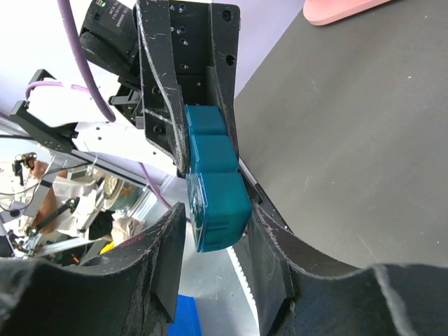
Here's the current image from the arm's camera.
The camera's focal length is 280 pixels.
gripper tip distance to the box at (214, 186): 0.022 meters
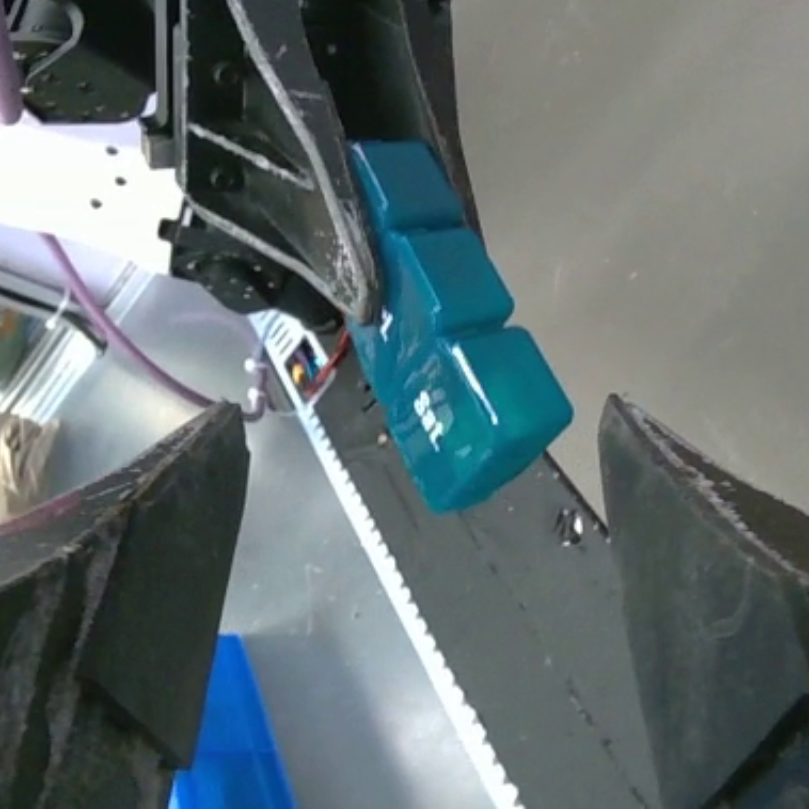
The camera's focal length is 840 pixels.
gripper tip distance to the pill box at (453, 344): 0.030 meters
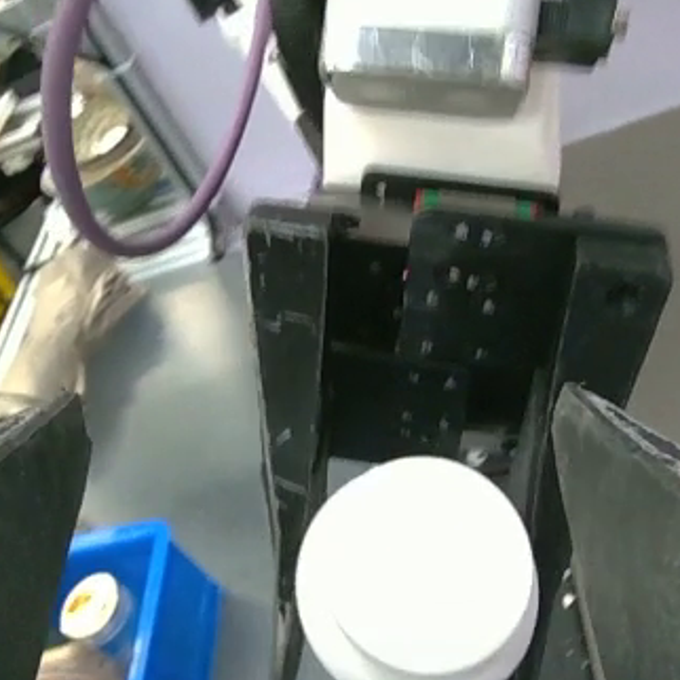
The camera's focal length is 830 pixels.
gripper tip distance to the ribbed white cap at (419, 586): 0.036 meters
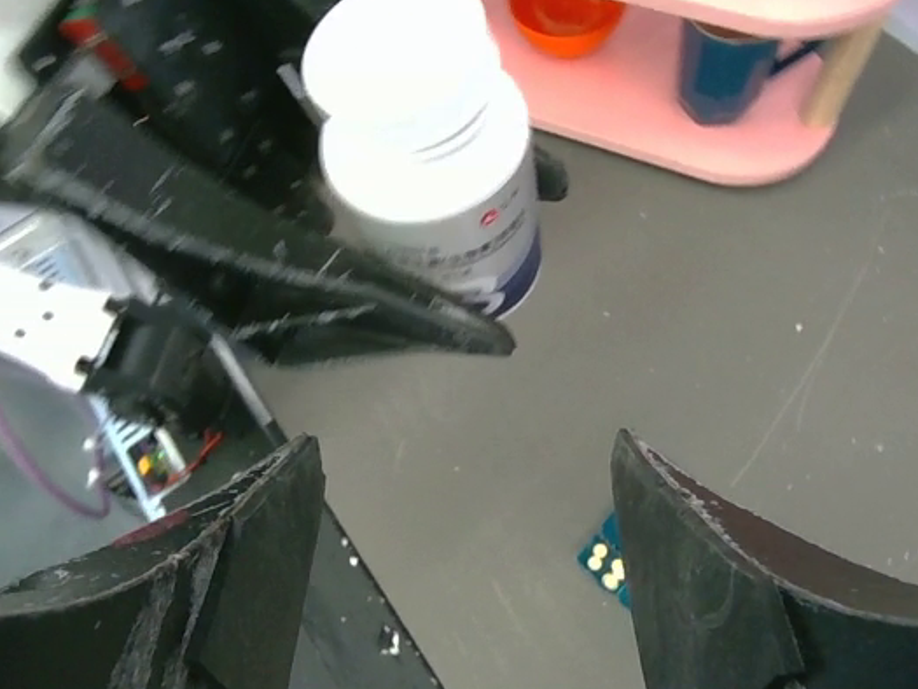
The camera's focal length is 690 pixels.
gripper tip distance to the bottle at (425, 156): 0.063 meters
